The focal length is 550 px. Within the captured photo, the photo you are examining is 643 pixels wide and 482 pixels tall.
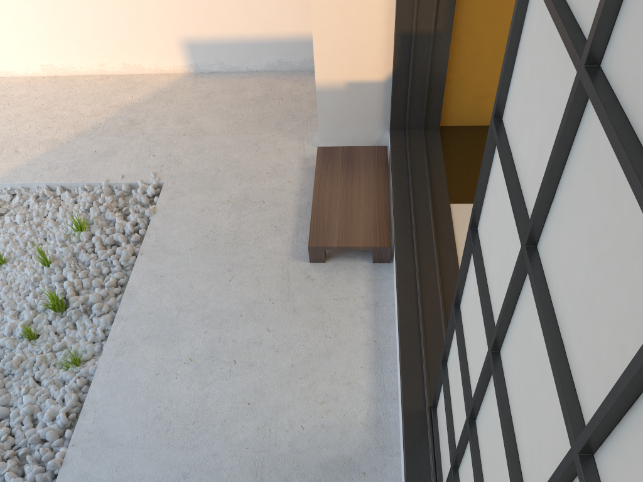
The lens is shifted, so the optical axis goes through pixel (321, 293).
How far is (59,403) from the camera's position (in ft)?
6.75

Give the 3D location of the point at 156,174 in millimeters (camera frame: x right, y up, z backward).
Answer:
(-852, 614, -2867)

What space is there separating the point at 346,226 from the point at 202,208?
0.75 metres

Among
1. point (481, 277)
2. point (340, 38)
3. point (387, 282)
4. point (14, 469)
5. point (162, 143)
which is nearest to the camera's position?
point (481, 277)

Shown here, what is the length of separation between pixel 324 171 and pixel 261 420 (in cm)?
128

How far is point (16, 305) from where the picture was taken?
2382mm

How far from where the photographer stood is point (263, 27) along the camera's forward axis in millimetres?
3271

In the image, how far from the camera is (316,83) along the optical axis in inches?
104

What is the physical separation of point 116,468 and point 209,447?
31cm

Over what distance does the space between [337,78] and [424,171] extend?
24.0 inches

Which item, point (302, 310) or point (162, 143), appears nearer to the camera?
point (302, 310)

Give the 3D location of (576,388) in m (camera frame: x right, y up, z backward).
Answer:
(0.28, -0.11, -0.62)

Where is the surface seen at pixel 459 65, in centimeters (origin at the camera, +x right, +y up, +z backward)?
(63, 104, -254)

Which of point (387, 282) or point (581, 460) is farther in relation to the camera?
point (387, 282)

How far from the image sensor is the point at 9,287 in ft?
7.96

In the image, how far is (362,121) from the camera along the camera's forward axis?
2.79m

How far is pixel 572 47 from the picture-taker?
59cm

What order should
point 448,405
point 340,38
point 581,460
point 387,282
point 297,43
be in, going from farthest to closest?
point 297,43 > point 340,38 > point 387,282 > point 448,405 > point 581,460

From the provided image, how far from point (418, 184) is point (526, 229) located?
175 centimetres

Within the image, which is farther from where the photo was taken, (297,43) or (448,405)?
(297,43)

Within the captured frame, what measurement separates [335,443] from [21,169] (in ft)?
7.52

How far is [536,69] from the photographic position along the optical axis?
30.3 inches

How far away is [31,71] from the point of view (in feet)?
11.7
